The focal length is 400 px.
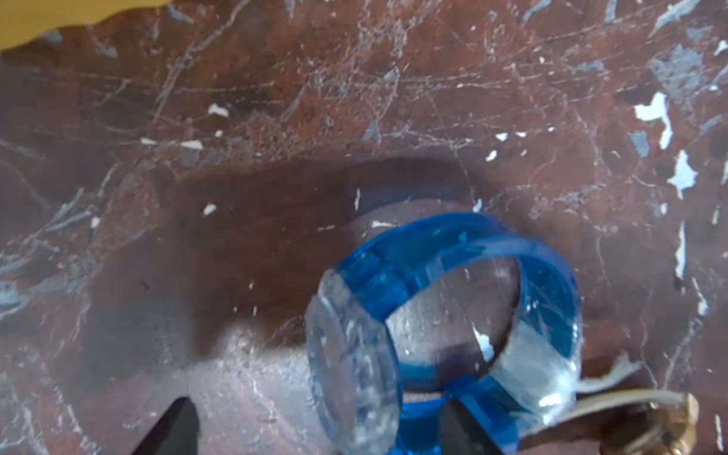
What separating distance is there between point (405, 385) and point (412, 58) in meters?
0.10

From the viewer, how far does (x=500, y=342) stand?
0.14m

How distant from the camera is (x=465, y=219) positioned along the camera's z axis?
0.11 m

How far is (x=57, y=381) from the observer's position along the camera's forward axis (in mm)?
111

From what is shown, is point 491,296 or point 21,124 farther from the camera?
point 491,296

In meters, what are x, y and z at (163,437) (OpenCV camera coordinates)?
(-0.038, 0.037, 0.075)

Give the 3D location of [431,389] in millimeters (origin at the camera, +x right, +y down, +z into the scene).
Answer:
(21, 50, 141)

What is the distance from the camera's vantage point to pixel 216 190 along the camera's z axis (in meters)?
0.11

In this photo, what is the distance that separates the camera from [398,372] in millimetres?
98

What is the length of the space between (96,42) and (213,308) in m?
0.07

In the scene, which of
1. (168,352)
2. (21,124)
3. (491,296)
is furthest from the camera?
(491,296)

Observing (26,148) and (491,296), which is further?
(491,296)

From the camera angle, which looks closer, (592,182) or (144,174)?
(144,174)

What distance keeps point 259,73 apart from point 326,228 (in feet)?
0.15

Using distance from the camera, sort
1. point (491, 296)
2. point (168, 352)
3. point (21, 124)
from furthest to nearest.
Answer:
point (491, 296)
point (168, 352)
point (21, 124)

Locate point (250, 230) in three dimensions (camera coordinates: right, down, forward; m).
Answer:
(-0.033, 0.001, 0.114)

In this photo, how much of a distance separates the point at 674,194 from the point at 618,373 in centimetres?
6.1

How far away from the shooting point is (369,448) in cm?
10.1

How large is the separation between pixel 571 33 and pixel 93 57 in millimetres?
134

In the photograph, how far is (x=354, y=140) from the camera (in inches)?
4.52

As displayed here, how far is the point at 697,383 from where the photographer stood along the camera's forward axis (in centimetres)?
16.7

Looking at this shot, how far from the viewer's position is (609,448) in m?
0.15

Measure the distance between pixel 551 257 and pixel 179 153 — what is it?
0.10 metres
